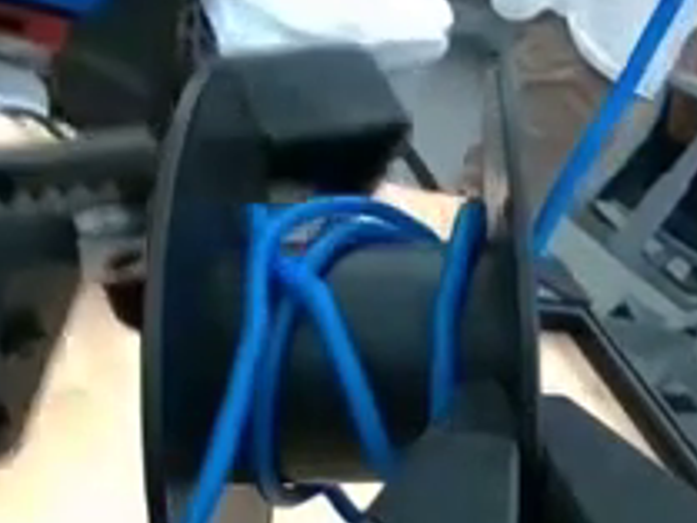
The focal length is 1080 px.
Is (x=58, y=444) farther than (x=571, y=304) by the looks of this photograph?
No

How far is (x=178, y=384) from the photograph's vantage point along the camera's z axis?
0.124 meters

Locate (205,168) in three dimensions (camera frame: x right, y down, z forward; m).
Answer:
(-0.018, -0.012, 0.135)

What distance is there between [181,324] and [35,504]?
0.405 meters

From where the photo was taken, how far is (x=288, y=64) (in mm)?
178

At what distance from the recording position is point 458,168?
10.049ft

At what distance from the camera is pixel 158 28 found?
0.552 metres

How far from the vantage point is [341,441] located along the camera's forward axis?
132 mm

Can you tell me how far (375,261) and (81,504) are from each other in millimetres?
408

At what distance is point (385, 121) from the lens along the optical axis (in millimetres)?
174

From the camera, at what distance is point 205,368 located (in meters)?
0.131

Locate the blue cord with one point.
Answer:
(348, 364)

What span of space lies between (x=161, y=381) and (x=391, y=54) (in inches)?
68.01

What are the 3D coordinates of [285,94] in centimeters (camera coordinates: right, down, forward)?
(-1.0, -2.7, 17.4)

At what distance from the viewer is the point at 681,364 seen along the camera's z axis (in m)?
2.133

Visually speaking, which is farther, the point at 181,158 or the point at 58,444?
the point at 58,444

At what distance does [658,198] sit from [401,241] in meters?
1.909
